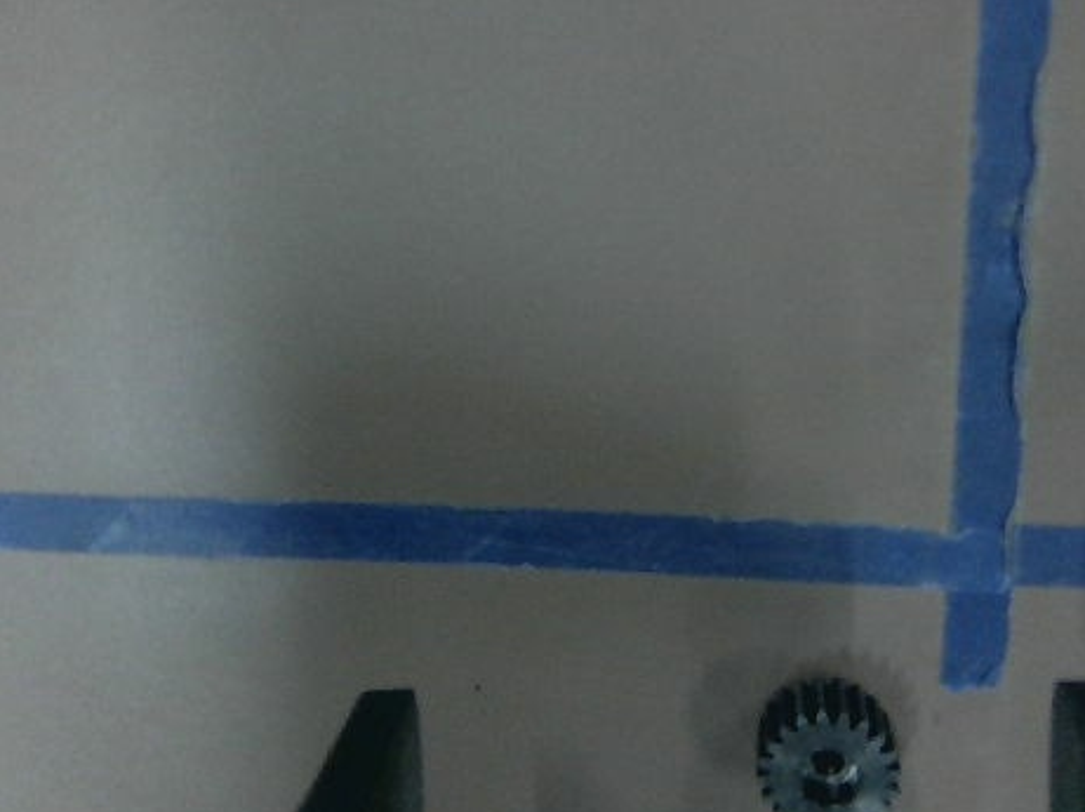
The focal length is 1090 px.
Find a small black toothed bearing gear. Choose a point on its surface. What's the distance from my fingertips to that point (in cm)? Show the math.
Where the fingertips would meet: pixel (728, 713), depth ≈ 16.0 cm
Small black toothed bearing gear: pixel (829, 759), depth ≈ 16.9 cm
Ahead = object depth - fingertip depth = 16.9 - 16.0 = 0.9 cm
Right of the fingertips ≈ 1.6 cm
Down from the fingertips ≈ 1.0 cm
Straight-line distance = √(ahead² + right² + down²) = √(0.9² + 1.6² + 1.0²) = 2.1 cm
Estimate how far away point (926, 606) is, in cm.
17.1
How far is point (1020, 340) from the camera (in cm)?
16.2
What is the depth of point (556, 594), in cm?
17.6
